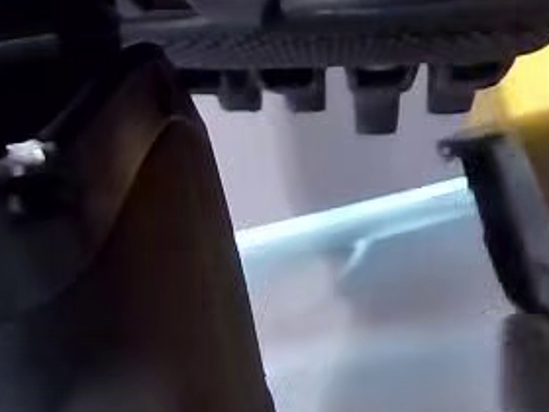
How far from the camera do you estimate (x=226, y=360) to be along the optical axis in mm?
73

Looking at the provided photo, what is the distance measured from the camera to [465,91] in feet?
0.34

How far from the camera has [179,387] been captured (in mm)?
64

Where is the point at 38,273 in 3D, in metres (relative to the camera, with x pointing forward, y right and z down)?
(0.050, -0.020, 0.006)

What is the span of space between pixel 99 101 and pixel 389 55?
0.04 meters

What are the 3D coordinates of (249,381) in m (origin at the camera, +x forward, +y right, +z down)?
(0.079, -0.003, 0.023)

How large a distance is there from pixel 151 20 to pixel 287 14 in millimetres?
17

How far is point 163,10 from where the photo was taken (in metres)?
0.07

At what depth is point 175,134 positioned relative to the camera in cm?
6.8

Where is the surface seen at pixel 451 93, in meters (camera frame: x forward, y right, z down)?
(0.105, 0.032, -0.020)

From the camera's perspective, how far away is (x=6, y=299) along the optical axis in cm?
5.0

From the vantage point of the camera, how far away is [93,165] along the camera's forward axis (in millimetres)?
54

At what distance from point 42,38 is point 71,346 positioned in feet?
0.10

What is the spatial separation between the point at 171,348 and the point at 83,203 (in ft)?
0.06

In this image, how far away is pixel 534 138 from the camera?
0.19 m

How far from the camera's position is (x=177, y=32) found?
75 mm
